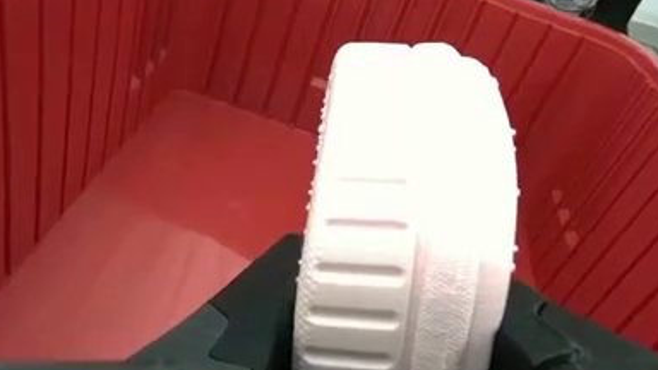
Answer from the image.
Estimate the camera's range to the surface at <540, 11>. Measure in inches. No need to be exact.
20 inches from the camera.

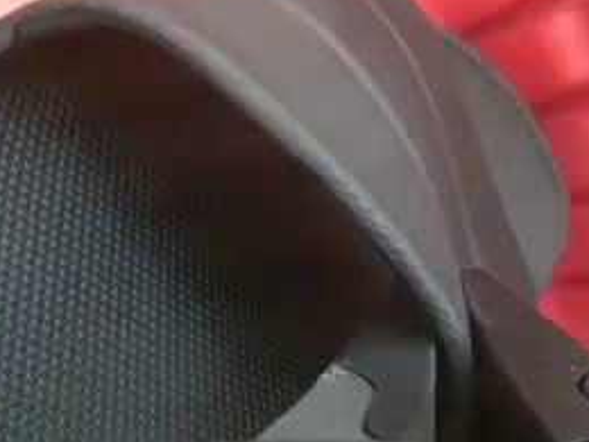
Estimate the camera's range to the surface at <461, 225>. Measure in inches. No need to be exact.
4 inches from the camera.

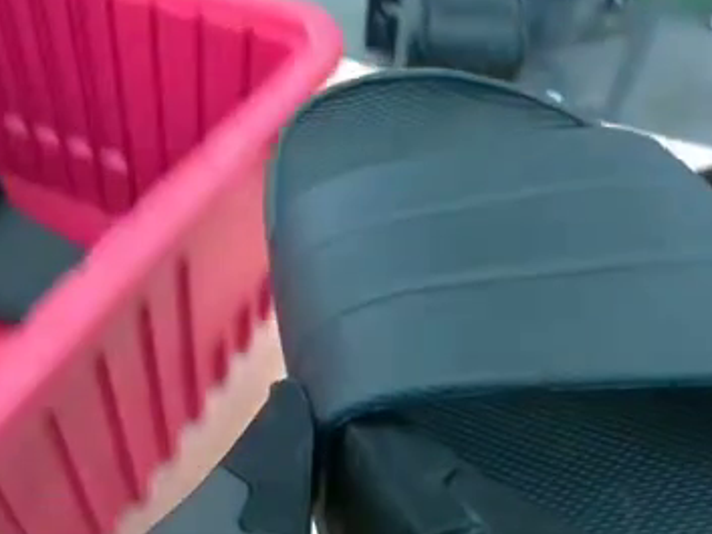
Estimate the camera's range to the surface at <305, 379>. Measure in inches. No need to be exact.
4 inches from the camera.

